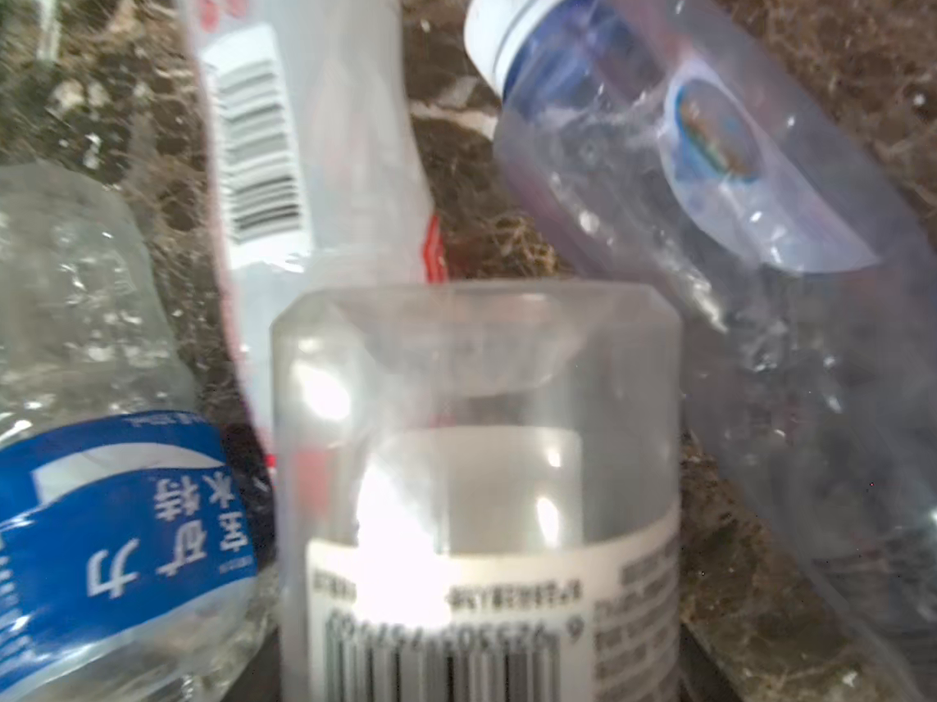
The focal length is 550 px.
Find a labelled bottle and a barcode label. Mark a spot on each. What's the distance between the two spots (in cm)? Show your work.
Labelled bottle: pixel (507, 576), depth ≈ 5.5 cm
Barcode label: pixel (266, 221), depth ≈ 11.3 cm
Difference across the image ≈ 6.4 cm
Depth difference = 11.3 - 5.5 = 5.8 cm
Straight-line distance = √(difference across the image² + depth difference²) = √(6.4² + 5.8²) = 8.6 cm
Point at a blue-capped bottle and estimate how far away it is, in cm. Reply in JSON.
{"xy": [91, 532], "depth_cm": 12.2}
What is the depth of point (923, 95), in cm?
13.6
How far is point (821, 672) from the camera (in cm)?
13.2
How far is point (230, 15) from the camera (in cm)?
11.5
